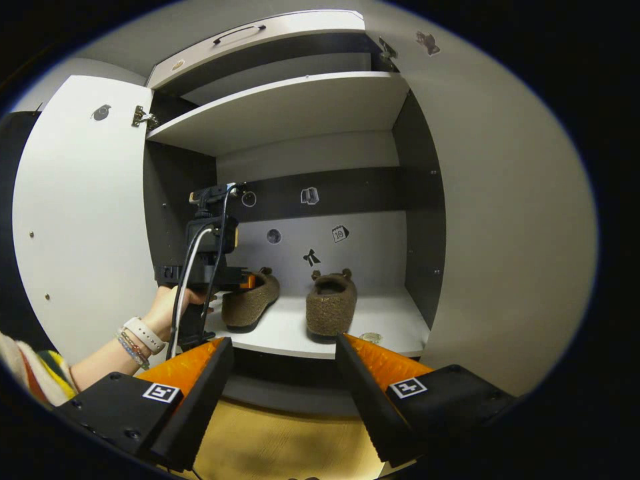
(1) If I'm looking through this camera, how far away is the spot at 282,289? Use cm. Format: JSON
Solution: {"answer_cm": 53.7}
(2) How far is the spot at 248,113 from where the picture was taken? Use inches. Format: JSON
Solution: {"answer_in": 12.6}
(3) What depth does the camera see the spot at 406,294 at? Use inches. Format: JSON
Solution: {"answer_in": 17.6}
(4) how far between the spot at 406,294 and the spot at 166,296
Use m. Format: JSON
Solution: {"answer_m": 0.466}
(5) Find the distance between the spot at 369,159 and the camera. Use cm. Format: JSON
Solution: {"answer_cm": 47.2}
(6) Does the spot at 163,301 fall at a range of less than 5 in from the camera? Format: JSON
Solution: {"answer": false}
